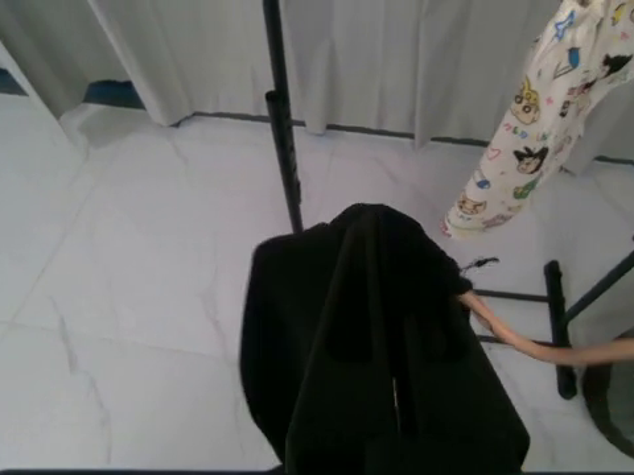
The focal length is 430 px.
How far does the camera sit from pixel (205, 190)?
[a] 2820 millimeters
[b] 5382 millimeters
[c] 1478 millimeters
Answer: c
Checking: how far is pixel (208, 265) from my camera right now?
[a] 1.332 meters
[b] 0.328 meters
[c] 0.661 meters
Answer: a
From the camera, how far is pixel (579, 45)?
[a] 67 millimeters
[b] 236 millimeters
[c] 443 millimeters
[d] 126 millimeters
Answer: c
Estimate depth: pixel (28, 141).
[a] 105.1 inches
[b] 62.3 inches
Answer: b
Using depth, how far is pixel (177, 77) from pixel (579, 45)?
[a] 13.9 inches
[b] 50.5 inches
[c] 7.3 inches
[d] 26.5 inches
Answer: b
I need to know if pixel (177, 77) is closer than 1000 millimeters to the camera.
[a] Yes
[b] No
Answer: b
